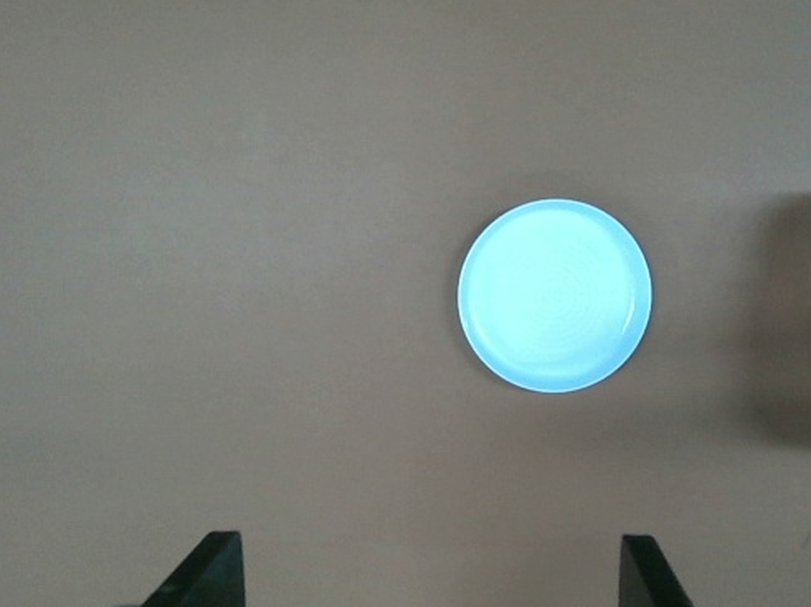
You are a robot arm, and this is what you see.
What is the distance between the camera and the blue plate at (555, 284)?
Roughly 0.627 m from the viewpoint.
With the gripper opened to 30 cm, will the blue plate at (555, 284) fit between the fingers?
yep
